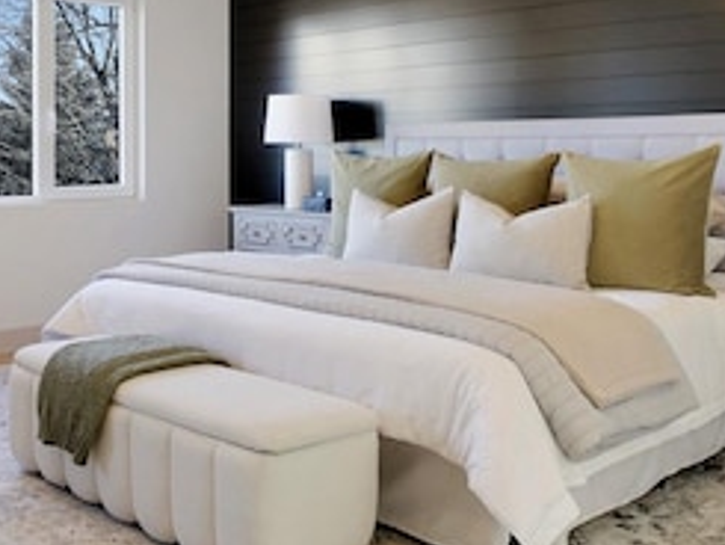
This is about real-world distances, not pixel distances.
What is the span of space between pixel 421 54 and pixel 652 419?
8.88 feet

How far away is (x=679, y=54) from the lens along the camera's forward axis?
14.7 feet

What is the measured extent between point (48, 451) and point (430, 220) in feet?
5.79

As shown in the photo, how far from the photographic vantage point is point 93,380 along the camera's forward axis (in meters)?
2.90

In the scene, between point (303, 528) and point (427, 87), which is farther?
point (427, 87)

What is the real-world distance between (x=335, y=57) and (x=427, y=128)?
86cm

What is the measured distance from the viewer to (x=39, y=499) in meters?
3.11

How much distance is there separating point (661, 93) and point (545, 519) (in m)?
2.48

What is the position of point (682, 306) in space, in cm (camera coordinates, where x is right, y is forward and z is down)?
(102, 355, 9)

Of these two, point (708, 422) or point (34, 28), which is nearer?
point (708, 422)

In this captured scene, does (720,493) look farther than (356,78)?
No

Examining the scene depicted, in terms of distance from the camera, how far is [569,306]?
123 inches

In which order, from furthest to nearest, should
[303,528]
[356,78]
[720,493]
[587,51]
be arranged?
[356,78]
[587,51]
[720,493]
[303,528]

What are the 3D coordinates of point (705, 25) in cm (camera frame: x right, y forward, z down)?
(142, 440, -107)

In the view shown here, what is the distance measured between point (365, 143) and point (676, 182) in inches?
84.7

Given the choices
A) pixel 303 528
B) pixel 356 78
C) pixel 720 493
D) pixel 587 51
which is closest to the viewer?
pixel 303 528

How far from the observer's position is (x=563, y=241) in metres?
3.71

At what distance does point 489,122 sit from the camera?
5004 millimetres

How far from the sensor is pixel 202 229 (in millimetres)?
6233

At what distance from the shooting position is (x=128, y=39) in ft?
18.8

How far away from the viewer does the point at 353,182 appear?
454 cm

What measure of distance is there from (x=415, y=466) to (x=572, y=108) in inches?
96.3

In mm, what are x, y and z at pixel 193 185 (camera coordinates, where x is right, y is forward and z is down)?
(-1084, 6140, -559)
